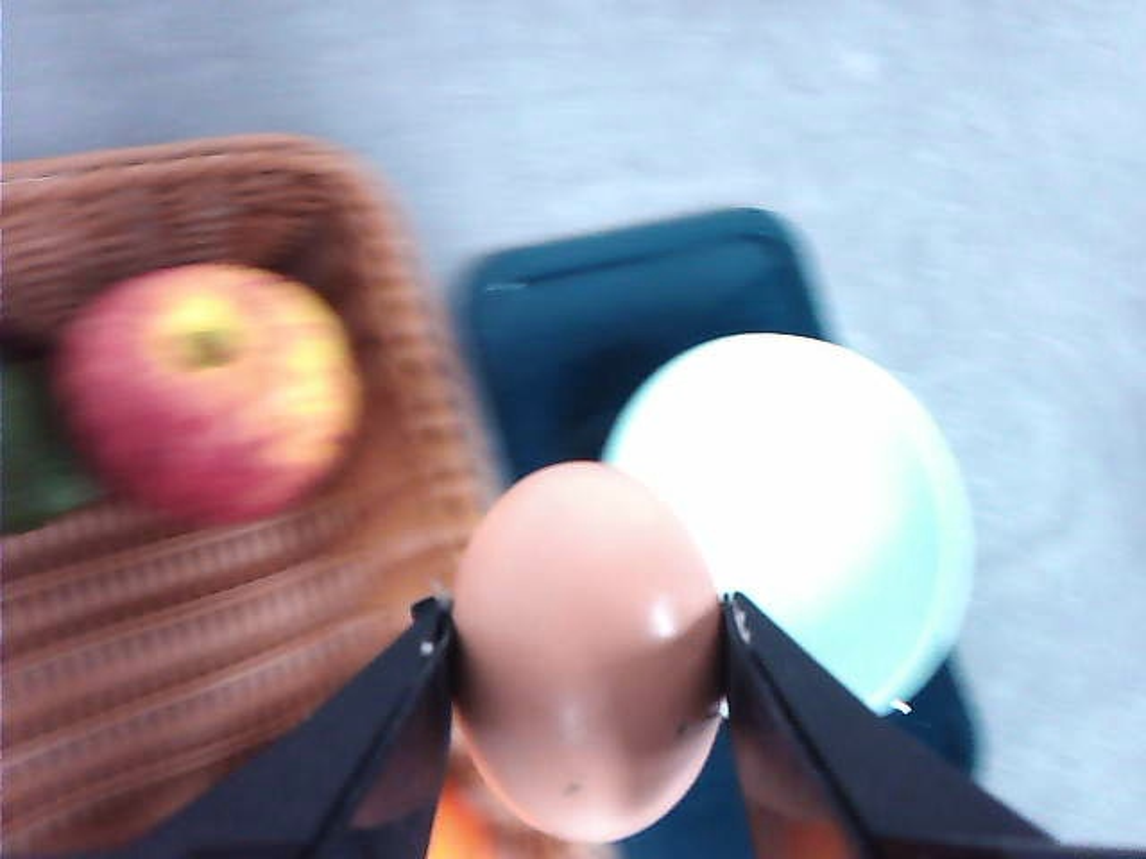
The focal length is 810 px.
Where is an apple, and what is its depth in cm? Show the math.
Position in the image: (208, 385)
Endpoints: (174, 269), (245, 519)
Size in pixels = sqrt((245 - 174)**2 + (519 - 269)**2) = 260 px
Actual size ~ 7.2 cm
Distance from the camera = focal length * actual size / size in pixels = 810 * 7.2 / 260 = 22.4 cm
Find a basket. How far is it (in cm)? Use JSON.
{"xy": [169, 645], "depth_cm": 25.6}
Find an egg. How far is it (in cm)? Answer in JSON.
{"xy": [586, 607], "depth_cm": 10.9}
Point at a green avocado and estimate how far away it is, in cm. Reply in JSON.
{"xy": [45, 482], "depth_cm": 22.6}
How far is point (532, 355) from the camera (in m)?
0.327
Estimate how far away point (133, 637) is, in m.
0.254
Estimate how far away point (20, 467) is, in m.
0.220
